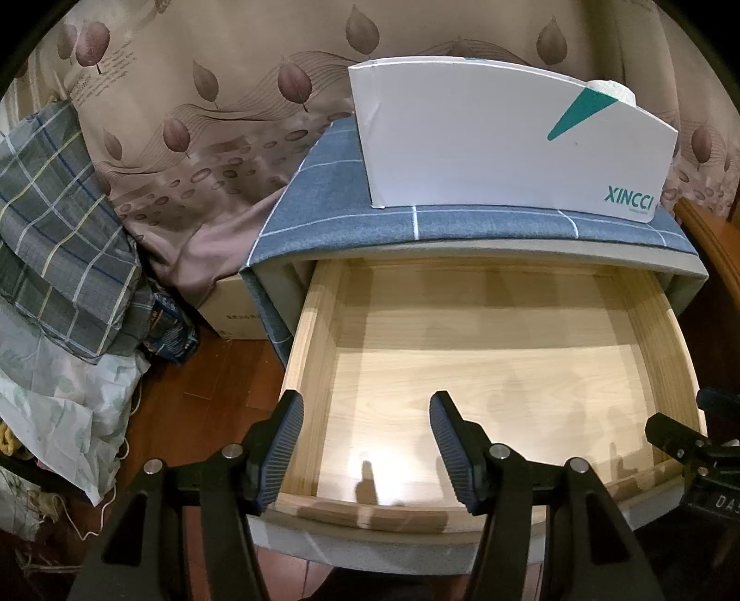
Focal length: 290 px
Estimate how far from the lens the blue checked cloth located at (352, 204) is. In meters, please. Return JSON. Answer: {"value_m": 0.225}
Less than 0.086 m between the lens and the point at (402, 114)? Return JSON. Answer: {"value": false}
distance from the leaf-patterned curtain located at (208, 107) to the white box located at (500, 139) (meters)? Return JSON. Answer: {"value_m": 0.506}
